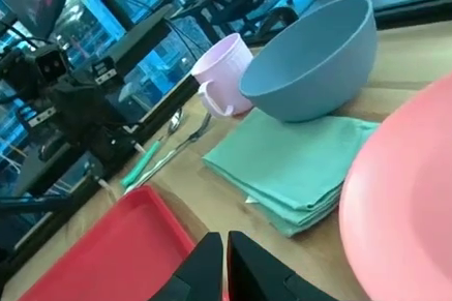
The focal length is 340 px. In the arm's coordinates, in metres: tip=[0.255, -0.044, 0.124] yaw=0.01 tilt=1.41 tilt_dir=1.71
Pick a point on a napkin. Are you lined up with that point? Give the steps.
Napkin: pixel (283, 160)
Where the gripper would land if lowered vertically: below the picture
Gap right in the picture ≈ 0.009 m
Gap up in the picture ≈ 0.217 m
Picture right, in the arm's axes = (cos(yaw), sin(yaw)) = (cos(0.01), sin(0.01)) = (1.000, 0.010)
Picture up, in the arm's axes = (-sin(yaw), cos(yaw)) = (-0.010, 1.000)
Move = gap right · picture right + gap up · picture up = 0.009 · (1.000, 0.010) + 0.217 · (-0.010, 1.000) = (0.007, 0.217) m
New position = tip + move = (0.255, -0.044) + (0.007, 0.217) = (0.262, 0.173) m
Length of the move = √(0.007² + 0.217²) = 0.217 m
Lined up (within 0.02 m)? 0.217 ≥ 0.02, so no
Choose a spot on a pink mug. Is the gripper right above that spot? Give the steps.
Pink mug: pixel (219, 67)
Where the gripper would land if lowered vertically: below the picture
Gap right in the picture ≈ 0.003 m
Gap up in the picture ≈ 0.377 m
Picture right, in the arm's axes = (cos(yaw), sin(yaw)) = (cos(0.01), sin(0.01)) = (1.000, 0.010)
Picture up, in the arm's axes = (-sin(yaw), cos(yaw)) = (-0.010, 1.000)
Move = gap right · picture right + gap up · picture up = 0.003 · (1.000, 0.010) + 0.377 · (-0.010, 1.000) = (-0.001, 0.377) m
New position = tip + move = (0.255, -0.044) + (-0.001, 0.377) = (0.254, 0.333) m
Length of the move = √((-0.001)² + 0.377²) = 0.377 m
Lined up (within 0.02 m)? 0.377 ≥ 0.02, so no
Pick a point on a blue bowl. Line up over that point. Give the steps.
Blue bowl: pixel (291, 68)
Where the gripper would land if lowered vertically: below the picture
Gap right in the picture ≈ 0.071 m
Gap up in the picture ≈ 0.345 m
Picture right, in the arm's axes = (cos(yaw), sin(yaw)) = (cos(0.01), sin(0.01)) = (1.000, 0.010)
Picture up, in the arm's axes = (-sin(yaw), cos(yaw)) = (-0.010, 1.000)
Move = gap right · picture right + gap up · picture up = 0.071 · (1.000, 0.010) + 0.345 · (-0.010, 1.000) = (0.068, 0.346) m
New position = tip + move = (0.255, -0.044) + (0.068, 0.346) = (0.323, 0.302) m
Length of the move = √(0.068² + 0.346²) = 0.353 m
Lined up already (within 0.02 m)? 0.353 ≥ 0.02, so no
